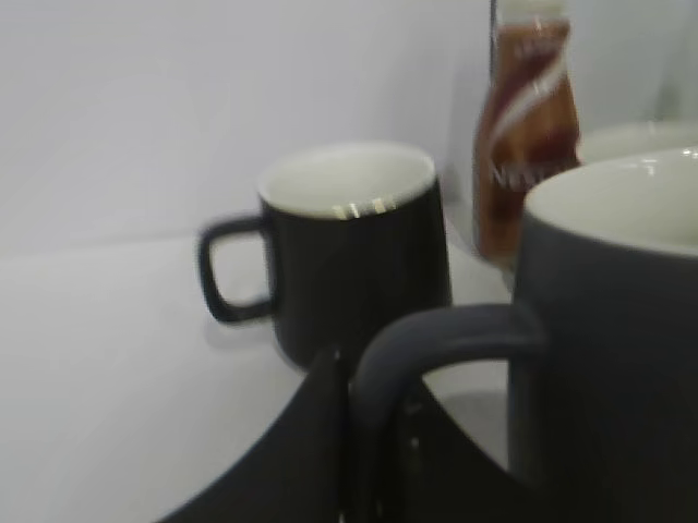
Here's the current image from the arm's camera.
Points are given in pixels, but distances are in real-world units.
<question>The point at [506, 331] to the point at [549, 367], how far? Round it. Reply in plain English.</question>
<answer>Just about 1 centimeter.</answer>
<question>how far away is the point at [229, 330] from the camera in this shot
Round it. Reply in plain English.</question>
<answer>29 centimeters from the camera.</answer>
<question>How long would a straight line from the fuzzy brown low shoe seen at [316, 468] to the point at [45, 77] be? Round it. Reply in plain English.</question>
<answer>I don't see the fuzzy brown low shoe anywhere in the frame.</answer>
